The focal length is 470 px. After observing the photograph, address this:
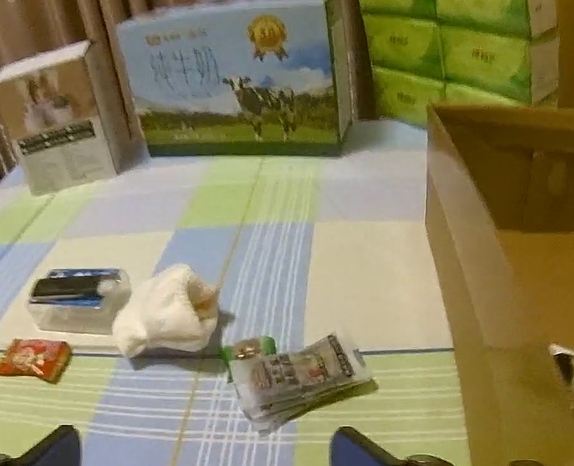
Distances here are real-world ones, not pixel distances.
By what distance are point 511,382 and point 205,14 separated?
0.506 metres

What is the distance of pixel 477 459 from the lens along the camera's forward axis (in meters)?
0.236

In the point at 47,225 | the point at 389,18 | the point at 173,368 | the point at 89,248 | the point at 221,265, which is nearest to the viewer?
the point at 173,368

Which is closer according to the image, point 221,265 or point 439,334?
point 439,334

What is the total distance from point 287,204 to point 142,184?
0.669 ft

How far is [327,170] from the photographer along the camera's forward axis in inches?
22.54

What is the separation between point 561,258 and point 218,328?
1.052ft

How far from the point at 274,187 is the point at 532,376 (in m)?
0.410

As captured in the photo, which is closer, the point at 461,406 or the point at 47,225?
the point at 461,406

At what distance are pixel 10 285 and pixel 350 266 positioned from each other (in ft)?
1.131

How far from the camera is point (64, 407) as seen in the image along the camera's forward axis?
1.006ft

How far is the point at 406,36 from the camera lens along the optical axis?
23.48 inches

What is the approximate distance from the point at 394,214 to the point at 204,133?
0.914 ft

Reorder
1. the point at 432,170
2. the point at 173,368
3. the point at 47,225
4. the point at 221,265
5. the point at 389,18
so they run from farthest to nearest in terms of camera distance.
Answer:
the point at 389,18 > the point at 47,225 > the point at 221,265 > the point at 432,170 > the point at 173,368

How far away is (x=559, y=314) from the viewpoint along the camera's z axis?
1.131 ft

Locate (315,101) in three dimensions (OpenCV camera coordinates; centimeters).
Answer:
(3.7, -15.8, 56.2)

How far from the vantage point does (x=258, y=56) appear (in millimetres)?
546

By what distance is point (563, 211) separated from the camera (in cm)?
41.7

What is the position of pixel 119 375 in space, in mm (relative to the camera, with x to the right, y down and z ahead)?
(-124, 105, 332)

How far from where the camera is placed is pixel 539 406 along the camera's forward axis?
156 mm

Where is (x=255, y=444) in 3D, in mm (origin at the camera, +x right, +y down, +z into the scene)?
(-17, 130, 275)

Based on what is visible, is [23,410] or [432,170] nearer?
[23,410]

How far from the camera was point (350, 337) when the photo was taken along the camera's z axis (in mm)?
318
